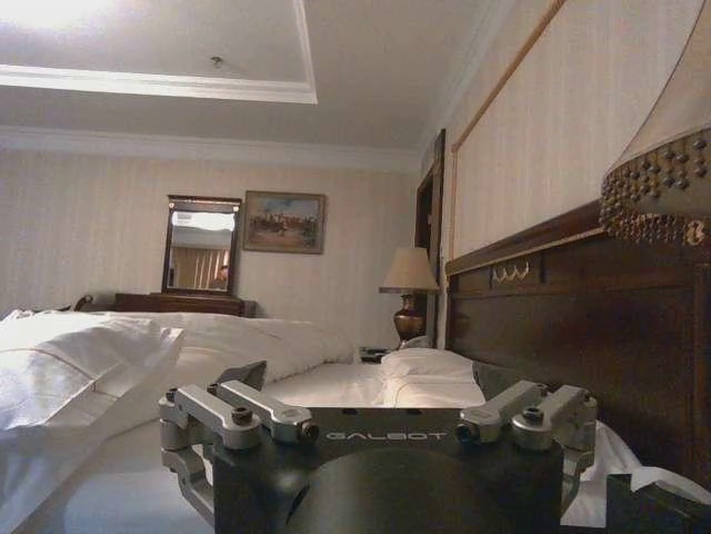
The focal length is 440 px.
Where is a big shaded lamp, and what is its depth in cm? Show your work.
Position in the image: (408, 277)
Endpoints: (396, 251), (423, 330)
Size in the image = √((423 - 396)² + (330 - 251)²) = 83 px
Actual size ≈ 54.5 cm
Depth = focal length · actual size / size in the image = 440 · 54.5 / 83 = 288.9 cm
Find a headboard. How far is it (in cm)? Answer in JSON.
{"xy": [561, 303], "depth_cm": 118.1}
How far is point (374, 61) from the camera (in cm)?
272.6
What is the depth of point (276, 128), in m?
3.83
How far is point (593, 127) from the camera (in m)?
1.14
